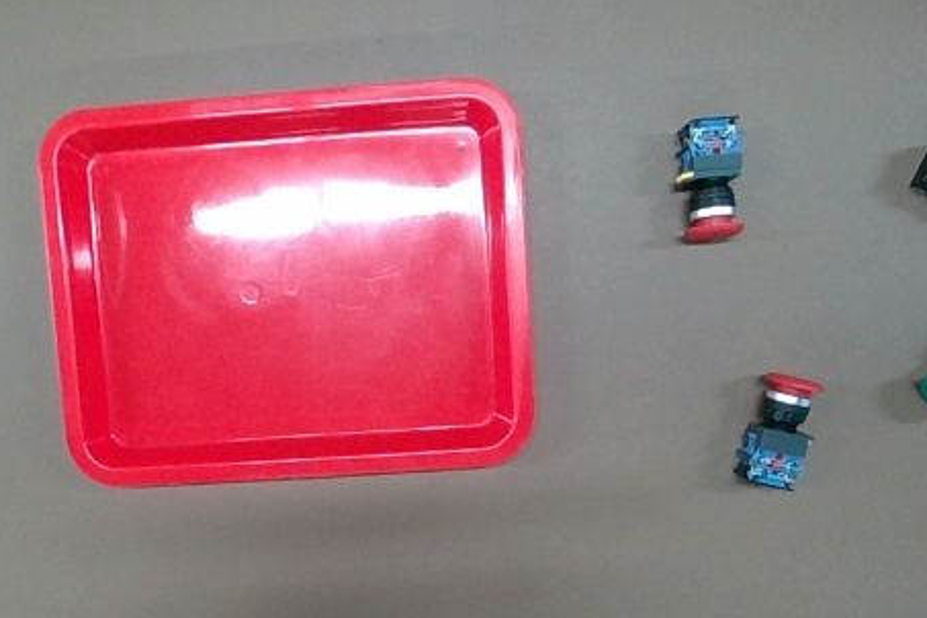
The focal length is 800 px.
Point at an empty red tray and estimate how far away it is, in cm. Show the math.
Position in the image: (293, 279)
Edge pixels: (52, 297), (528, 270)
Apparent size = √((528 − 52)² + (297 − 270)²) = 477 px
Physical size ≈ 33.1 cm
Depth = focal length × physical size ÷ apparent size = 800 × 33.1 ÷ 477 = 55.5 cm
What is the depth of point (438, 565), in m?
0.590
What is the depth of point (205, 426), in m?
0.584
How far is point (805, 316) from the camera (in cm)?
56.2
